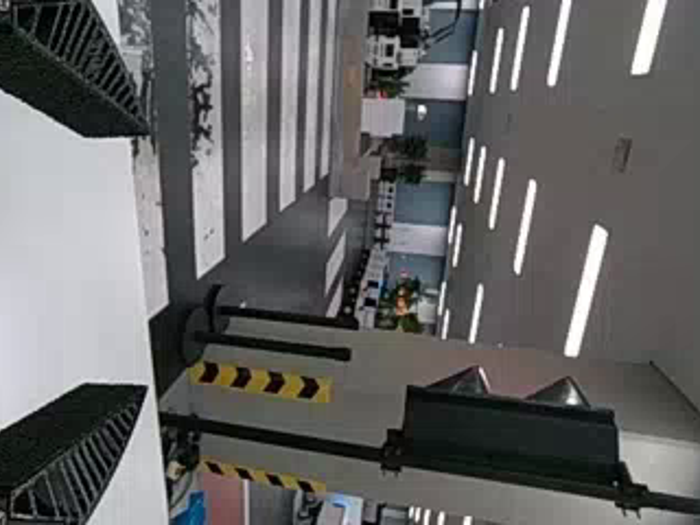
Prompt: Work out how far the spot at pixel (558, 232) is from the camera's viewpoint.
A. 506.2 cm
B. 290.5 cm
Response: A.

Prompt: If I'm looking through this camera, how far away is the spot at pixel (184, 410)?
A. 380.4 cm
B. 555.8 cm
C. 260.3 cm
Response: C.

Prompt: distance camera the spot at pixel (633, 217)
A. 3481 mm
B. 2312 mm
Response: A.

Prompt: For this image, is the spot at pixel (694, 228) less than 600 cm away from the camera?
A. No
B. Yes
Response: B.

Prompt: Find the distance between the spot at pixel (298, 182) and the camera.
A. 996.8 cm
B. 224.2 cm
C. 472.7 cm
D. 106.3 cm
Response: C.

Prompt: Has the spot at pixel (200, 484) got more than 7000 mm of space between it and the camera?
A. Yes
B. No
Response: B.

